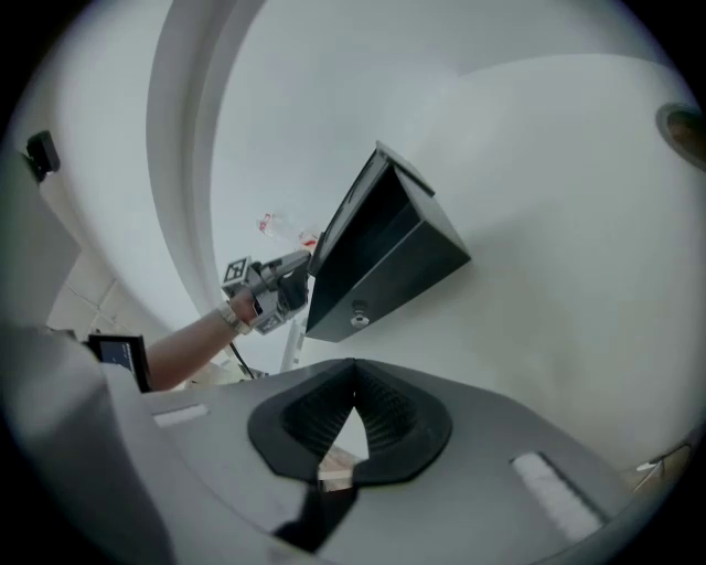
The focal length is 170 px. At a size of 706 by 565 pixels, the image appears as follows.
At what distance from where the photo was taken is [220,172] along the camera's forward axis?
0.424 meters

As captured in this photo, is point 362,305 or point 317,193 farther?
point 317,193

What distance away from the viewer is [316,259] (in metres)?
0.320

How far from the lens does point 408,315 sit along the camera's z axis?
158 mm

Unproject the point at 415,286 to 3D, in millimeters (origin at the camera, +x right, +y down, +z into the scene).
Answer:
(55, 6, 147)

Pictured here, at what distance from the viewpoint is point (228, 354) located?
7.809 feet

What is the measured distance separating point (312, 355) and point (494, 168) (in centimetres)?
46.6

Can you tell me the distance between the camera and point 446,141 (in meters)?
0.191

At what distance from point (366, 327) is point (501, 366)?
0.548ft

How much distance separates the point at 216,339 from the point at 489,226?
0.393 meters

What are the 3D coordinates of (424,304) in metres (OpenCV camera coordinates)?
(0.063, 0.022, 0.145)

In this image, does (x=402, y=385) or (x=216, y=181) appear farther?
(x=216, y=181)

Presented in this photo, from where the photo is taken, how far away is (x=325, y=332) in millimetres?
241

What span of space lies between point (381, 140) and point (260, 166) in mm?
371

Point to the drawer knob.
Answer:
(359, 319)

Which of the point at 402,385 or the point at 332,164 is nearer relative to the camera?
the point at 402,385

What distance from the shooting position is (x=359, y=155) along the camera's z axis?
405mm

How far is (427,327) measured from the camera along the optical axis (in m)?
0.131
